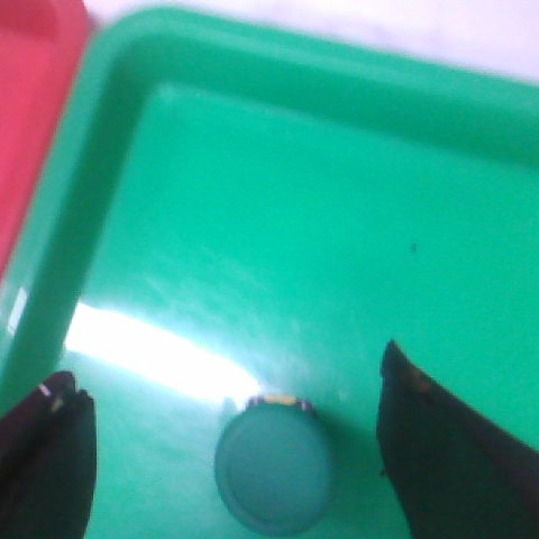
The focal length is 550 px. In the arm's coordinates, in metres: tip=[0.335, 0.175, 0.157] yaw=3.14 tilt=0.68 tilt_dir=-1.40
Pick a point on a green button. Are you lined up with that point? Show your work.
Green button: pixel (273, 459)
Spot straight below the gripper: (261, 416)
Gap right in the image ≈ 0.003 m
Gap up in the image ≈ -0.013 m
Image right, in the arm's axes = (cos(yaw), sin(yaw)) = (cos(3.14), sin(3.14)) = (-1.000, 0.002)
Image up, in the arm's axes = (-sin(yaw), cos(yaw)) = (-0.002, -1.000)
Move = gap right × image right + gap up × image up = 0.003 × (-1.000, 0.002) + (-0.013) × (-0.002, -1.000) = (-0.003, 0.013) m
Target = tip + move = (0.335, 0.175) + (-0.003, 0.013) = (0.332, 0.188) m
Length of the move = √((-0.003)² + 0.013²) = 0.013 m
Lined up (within 0.02 m)? 0.013 < 0.02, so yes
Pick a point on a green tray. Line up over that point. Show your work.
Green tray: pixel (265, 202)
Spot straight below the gripper: (261, 416)
Gap right in the image ≈ 0.000 m
Gap up in the image ≈ 0.098 m
Image right, in the arm's axes = (cos(yaw), sin(yaw)) = (cos(3.14), sin(3.14)) = (-1.000, 0.002)
Image up, in the arm's axes = (-sin(yaw), cos(yaw)) = (-0.002, -1.000)
Move = gap right × image right + gap up × image up = 0.000 × (-1.000, 0.002) + 0.098 × (-0.002, -1.000) = (0.000, -0.098) m
Target = tip + move = (0.335, 0.175) + (0.000, -0.098) = (0.335, 0.077) m
Length of the move = √(0.000² + (-0.098)²) = 0.098 m
Already lined up (within 0.02 m)? 0.098 ≥ 0.02, so no
